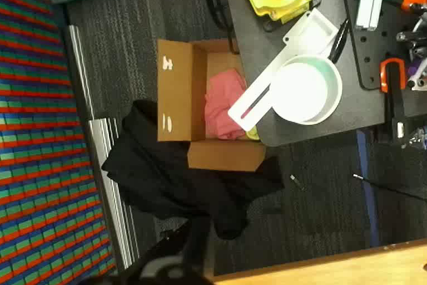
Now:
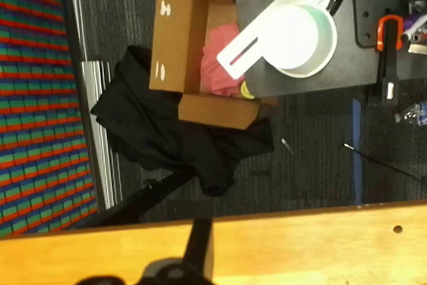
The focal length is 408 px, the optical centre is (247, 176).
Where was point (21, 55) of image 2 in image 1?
[33, 122]
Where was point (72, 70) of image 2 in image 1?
[81, 130]
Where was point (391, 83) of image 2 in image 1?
[400, 122]
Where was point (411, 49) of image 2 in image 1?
[414, 88]
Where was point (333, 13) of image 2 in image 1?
[335, 60]
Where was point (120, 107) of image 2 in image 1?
[131, 160]
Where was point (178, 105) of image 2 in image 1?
[187, 154]
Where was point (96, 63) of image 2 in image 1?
[103, 120]
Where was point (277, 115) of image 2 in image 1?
[284, 153]
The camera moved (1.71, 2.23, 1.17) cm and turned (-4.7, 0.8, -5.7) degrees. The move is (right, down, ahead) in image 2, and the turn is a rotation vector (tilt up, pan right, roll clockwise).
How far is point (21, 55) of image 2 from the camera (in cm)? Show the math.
Match in image 1: (33, 122)
Lens distortion: small
With the camera's turn undone = (33, 122) rotated by (4.7, -0.8, 5.7) degrees = (30, 65)
Disparity in y = 65 - 55 = 10 px
Pixels from centre = 65 - 176 = -111 px
Depth = (focal length · move down - pixels from centre · move ahead) / disparity = (408 · 2.23 - (-111) · 1.17) / 10 = (909.84 - (-129.87)) / 10 = 1039.71 / 10 = 104.0 cm
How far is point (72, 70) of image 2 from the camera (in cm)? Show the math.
Match in image 1: (81, 130)
Lens distortion: small
With the camera's turn undone = (81, 130) rotated by (4.7, -0.8, 5.7) degrees = (79, 78)
Disparity in y = 78 - 70 = 8 px, too small to triangulate
Depth ≈ 128.2 cm
